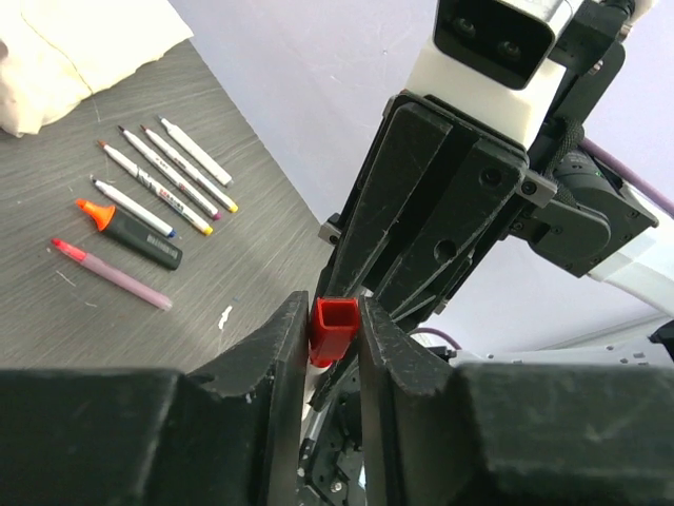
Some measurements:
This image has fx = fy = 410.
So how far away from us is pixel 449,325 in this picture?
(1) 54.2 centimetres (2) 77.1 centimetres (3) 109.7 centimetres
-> 2
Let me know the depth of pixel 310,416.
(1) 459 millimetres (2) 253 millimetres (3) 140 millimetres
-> 1
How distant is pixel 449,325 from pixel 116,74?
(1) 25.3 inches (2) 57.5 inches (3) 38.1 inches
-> 1
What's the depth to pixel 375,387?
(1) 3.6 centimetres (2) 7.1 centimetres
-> 2
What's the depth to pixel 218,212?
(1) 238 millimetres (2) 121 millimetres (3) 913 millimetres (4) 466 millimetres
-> 4
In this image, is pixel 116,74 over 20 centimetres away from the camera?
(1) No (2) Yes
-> 2
